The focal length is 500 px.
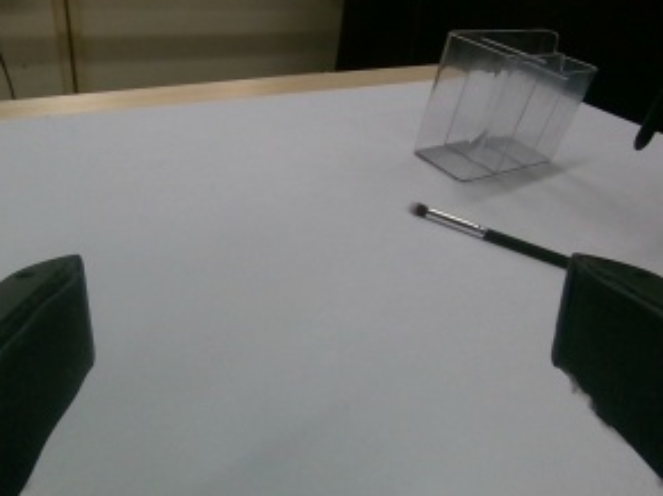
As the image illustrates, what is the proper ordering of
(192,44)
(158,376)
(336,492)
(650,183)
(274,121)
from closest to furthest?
(336,492), (158,376), (274,121), (650,183), (192,44)

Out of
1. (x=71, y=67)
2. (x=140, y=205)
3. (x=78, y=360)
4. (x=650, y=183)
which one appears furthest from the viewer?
(x=71, y=67)

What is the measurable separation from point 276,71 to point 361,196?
1.54 meters

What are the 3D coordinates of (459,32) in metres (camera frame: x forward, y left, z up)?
(0.381, -0.094, 0.162)

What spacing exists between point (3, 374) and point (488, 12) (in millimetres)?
1287

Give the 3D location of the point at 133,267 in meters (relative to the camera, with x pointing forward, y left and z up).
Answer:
(0.252, 0.105, -0.010)

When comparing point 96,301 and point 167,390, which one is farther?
point 96,301

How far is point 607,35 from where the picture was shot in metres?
0.97

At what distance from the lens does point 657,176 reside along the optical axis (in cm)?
48.8

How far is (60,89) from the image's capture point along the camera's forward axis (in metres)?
1.34

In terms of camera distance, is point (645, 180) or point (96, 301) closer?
point (96, 301)

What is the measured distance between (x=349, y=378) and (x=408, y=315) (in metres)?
0.06

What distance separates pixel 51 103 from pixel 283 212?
11.25 inches

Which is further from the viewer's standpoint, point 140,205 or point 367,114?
point 367,114

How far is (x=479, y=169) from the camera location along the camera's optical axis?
1.333 ft

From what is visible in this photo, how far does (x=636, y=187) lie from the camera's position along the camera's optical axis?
45.8 centimetres

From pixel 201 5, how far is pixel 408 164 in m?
1.32

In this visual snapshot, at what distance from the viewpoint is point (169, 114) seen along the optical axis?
0.41m

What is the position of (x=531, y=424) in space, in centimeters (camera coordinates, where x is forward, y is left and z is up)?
(22.5, -8.5, -7.6)

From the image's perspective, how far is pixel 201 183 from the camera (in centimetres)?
33.1

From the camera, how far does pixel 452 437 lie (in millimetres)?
211

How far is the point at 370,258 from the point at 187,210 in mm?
116

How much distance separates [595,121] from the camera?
0.59 meters
